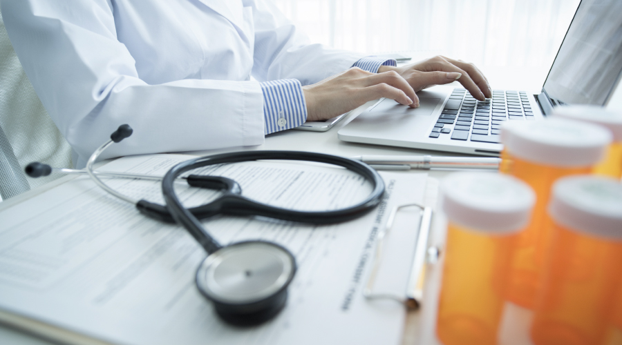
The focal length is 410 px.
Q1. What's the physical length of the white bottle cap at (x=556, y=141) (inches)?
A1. About 1.7 inches, I think.

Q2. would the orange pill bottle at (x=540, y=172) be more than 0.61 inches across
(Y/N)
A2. Y

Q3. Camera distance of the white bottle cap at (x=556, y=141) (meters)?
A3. Close to 0.160 meters.

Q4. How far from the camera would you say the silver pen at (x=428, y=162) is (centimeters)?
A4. It's roughly 35.6 centimeters from the lens.

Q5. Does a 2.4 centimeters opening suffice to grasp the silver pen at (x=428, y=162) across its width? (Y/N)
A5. Y

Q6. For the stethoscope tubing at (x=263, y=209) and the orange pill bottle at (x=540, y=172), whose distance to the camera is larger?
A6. It would be the stethoscope tubing.

